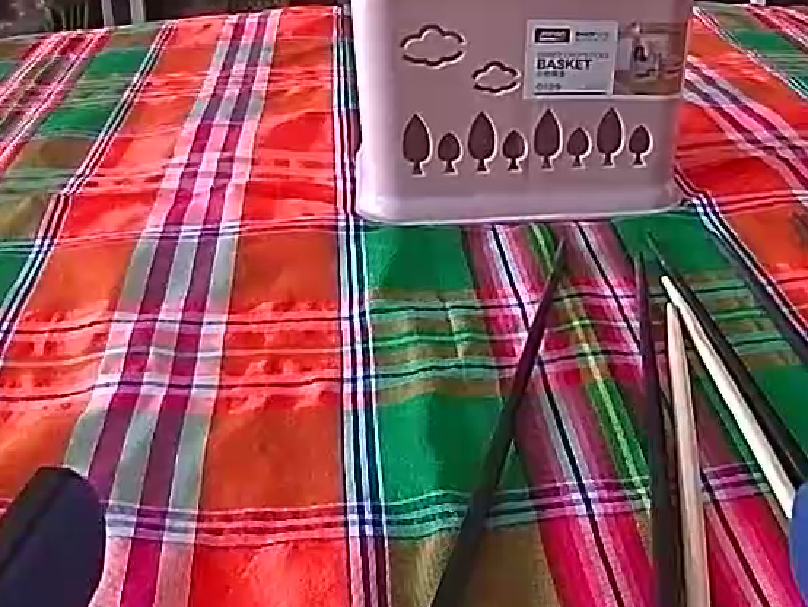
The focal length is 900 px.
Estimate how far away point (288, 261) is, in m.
0.36
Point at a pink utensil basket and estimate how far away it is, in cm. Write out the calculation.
Position in the image: (515, 48)
Edge pixels: (354, 54), (684, 49)
Apparent span = √((684 − 354)² + (54 − 49)²) = 330 px
Real span ≈ 13.9 cm
Distance from the camera = focal length × real span / apparent span = 900 × 13.9 / 330 = 37.9 cm
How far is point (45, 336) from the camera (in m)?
0.31
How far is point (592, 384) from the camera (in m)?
0.29
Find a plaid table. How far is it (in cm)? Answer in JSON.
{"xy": [113, 369], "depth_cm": 29.1}
